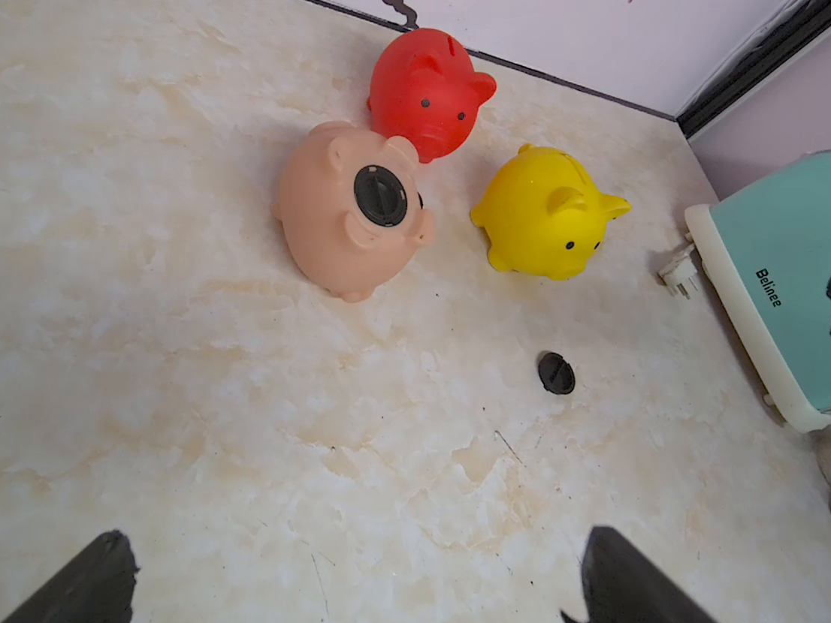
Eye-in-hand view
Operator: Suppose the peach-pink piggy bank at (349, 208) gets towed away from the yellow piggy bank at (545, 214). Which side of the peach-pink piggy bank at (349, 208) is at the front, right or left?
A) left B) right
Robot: A
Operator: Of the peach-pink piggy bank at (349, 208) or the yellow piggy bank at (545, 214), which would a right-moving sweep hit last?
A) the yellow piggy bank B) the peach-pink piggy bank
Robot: A
